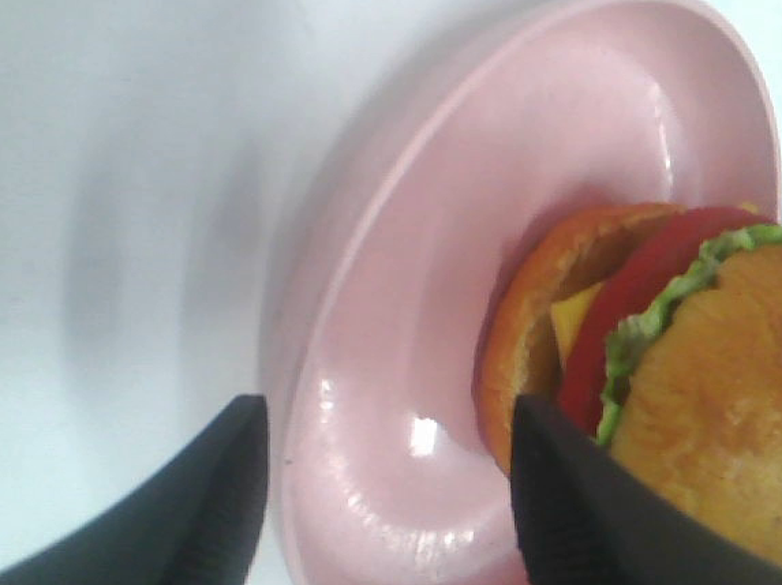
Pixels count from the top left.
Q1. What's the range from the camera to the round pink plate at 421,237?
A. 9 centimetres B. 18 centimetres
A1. B. 18 centimetres

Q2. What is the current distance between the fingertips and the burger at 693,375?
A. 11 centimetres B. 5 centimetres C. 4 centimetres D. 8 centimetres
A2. D. 8 centimetres

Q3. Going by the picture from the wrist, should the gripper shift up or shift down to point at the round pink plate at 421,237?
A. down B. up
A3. B. up

